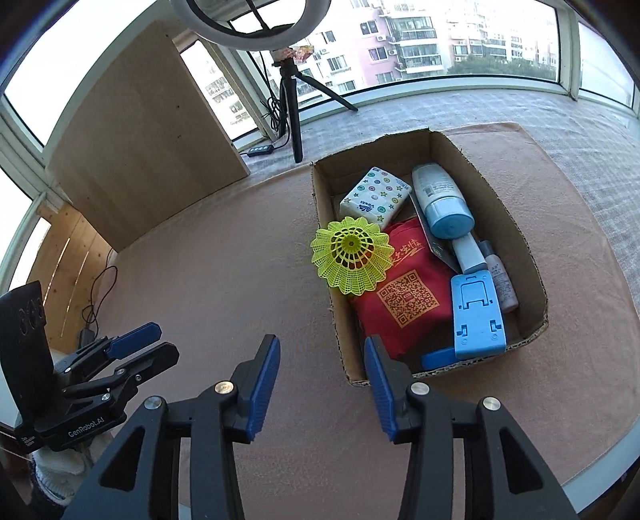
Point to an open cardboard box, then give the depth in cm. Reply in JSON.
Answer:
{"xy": [335, 304], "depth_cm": 19.0}

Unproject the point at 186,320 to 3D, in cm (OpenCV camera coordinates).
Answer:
(-20.6, 6.6, 33.2)

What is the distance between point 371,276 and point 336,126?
0.378 metres

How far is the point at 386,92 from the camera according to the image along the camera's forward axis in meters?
0.420

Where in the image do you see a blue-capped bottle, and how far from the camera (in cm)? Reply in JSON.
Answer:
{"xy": [442, 200], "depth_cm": 20.0}

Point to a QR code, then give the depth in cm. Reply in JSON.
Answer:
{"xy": [404, 295], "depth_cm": 17.7}

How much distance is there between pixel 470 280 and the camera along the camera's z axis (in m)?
0.173

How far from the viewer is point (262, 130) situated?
0.477m

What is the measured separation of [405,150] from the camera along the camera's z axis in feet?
0.889

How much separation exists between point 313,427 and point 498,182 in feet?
1.201

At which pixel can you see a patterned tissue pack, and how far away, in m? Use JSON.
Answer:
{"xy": [374, 199], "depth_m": 0.246}

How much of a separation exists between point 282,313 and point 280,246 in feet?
0.312

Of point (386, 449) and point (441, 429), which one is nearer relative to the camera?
point (441, 429)

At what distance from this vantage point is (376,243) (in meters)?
0.199

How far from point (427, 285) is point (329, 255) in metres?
0.082

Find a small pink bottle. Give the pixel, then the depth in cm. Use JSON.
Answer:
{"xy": [501, 285], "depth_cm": 17.6}

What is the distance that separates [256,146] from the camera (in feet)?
1.648

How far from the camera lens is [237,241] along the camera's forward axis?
0.365 metres

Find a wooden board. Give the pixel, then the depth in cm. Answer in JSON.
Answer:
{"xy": [140, 132], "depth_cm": 33.5}

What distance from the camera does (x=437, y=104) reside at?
0.372m

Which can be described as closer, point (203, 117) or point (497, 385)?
point (497, 385)

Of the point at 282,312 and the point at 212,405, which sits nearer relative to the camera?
the point at 212,405

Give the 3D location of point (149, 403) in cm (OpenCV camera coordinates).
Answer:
(-5.7, 4.2, 5.9)
